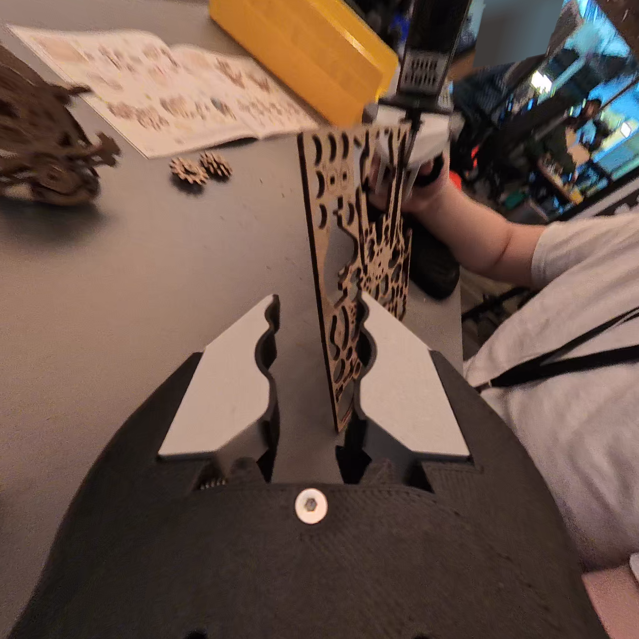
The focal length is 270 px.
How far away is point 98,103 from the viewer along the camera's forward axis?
22.2 cm

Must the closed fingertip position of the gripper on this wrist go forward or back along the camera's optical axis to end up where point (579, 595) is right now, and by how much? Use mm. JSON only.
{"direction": "back", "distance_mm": 110}

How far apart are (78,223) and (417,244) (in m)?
0.36

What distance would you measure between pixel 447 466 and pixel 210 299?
6.93 inches

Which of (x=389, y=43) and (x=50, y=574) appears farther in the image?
(x=389, y=43)

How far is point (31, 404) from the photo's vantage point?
12.1 centimetres

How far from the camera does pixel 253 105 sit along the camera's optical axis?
34.5 centimetres

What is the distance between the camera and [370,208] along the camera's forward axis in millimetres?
342

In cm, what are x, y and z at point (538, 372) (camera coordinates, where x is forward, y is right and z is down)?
(28.7, 23.5, 5.7)

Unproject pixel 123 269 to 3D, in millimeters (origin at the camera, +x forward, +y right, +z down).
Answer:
(170, -124, -32)

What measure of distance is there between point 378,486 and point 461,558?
0.02 m

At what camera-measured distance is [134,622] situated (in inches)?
1.50

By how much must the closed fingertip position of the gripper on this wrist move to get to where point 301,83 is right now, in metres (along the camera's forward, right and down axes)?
(0.282, -0.029, -0.368)

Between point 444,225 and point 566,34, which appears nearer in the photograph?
point 444,225

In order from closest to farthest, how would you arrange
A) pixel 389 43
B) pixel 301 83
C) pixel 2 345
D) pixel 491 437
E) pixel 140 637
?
pixel 140 637 → pixel 491 437 → pixel 2 345 → pixel 301 83 → pixel 389 43

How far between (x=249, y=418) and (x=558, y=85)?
6.62 m

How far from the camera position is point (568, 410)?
246 mm

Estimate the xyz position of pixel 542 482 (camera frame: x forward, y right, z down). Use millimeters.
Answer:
(57, 48, 35)

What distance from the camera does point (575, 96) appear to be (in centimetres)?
159.7

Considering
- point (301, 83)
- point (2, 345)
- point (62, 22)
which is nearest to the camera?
point (2, 345)

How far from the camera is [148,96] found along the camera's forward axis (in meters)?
0.25

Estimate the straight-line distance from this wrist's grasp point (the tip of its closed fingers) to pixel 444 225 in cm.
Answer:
32.7

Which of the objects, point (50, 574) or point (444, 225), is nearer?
point (50, 574)

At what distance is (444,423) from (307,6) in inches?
21.34

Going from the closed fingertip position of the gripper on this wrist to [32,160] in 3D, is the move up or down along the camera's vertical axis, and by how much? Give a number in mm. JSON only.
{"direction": "up", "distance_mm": 71}

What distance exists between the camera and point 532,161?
11.350 feet

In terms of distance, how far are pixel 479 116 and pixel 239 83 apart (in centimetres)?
186.6
